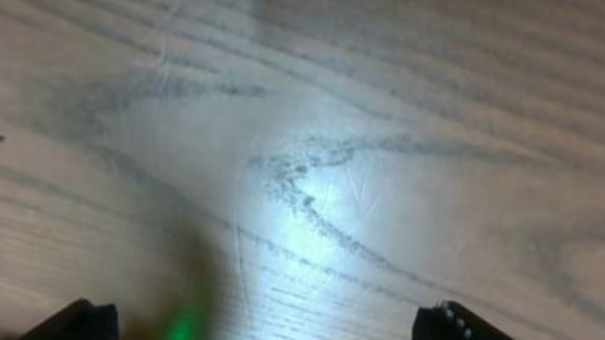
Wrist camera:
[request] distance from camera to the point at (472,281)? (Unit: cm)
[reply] Around 21.2 centimeters
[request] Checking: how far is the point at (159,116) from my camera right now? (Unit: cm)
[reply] Around 17.8 centimeters
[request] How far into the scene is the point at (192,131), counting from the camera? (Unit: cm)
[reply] Around 18.1 centimeters
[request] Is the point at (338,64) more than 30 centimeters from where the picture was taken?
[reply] Nope
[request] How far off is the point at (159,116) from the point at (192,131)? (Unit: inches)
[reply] Around 0.6 inches
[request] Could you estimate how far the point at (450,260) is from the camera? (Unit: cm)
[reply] Around 20.6 centimeters
